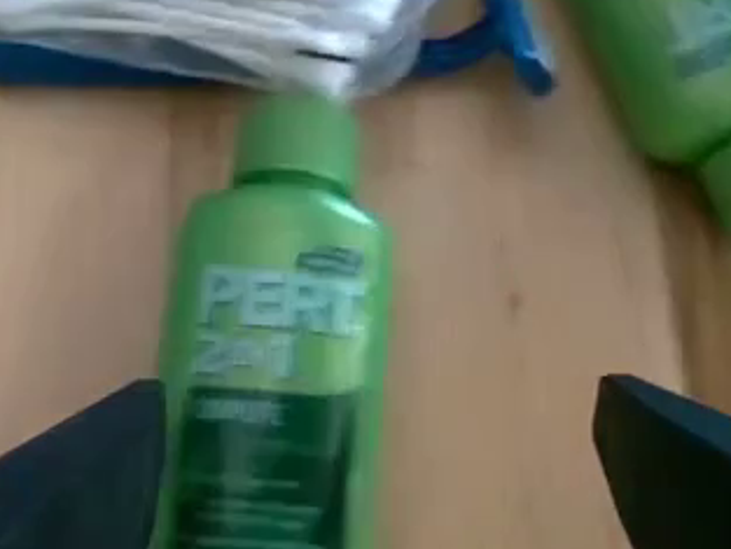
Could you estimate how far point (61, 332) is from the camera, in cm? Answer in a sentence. From where the picture was taken, point (61, 332) is about 13.9 centimetres away.
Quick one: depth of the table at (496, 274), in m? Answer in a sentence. The camera is separated from the table at (496, 274) by 0.150 metres.
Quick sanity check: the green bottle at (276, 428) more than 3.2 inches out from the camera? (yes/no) yes
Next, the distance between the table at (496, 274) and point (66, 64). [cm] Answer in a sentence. The straight-line distance between the table at (496, 274) and point (66, 64) is 9.7 centimetres.
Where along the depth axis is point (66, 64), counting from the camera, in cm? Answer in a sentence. The distance from the camera to point (66, 64) is 15.1 centimetres.
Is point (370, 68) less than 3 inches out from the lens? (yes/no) no
